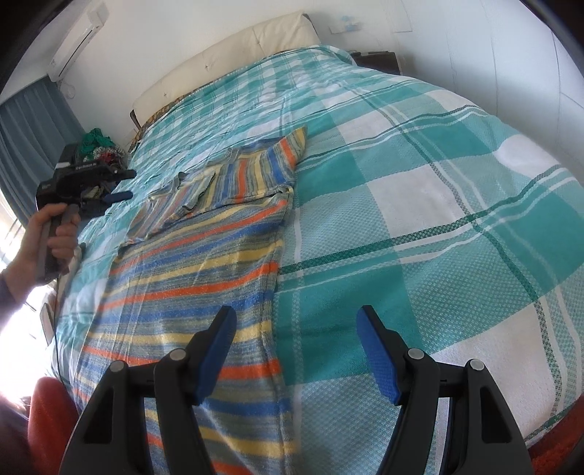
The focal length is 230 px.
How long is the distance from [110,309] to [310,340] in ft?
1.019

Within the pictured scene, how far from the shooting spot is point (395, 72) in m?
1.092

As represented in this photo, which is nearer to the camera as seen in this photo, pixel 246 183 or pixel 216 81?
pixel 246 183

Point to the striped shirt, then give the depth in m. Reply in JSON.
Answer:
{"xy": [204, 263], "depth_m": 0.215}

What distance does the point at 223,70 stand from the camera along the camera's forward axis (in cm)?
116.7

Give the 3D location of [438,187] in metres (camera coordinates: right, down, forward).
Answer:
(0.128, -0.056, 0.166)

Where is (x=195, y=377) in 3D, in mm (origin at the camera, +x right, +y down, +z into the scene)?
(-34, 44, 63)

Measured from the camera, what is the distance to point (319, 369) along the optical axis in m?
0.118

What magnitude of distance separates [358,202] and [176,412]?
19.4 centimetres

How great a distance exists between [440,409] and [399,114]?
336 millimetres

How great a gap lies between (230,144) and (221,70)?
1346mm

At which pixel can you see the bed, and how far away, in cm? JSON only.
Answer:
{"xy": [420, 175], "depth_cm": 18.3}

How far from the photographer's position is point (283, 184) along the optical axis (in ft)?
0.807

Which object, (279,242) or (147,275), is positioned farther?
(147,275)

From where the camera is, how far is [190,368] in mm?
66

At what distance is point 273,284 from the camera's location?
16.9 centimetres

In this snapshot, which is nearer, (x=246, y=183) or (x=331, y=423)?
(x=331, y=423)

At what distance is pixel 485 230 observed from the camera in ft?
0.402

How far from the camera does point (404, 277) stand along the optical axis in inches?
5.25
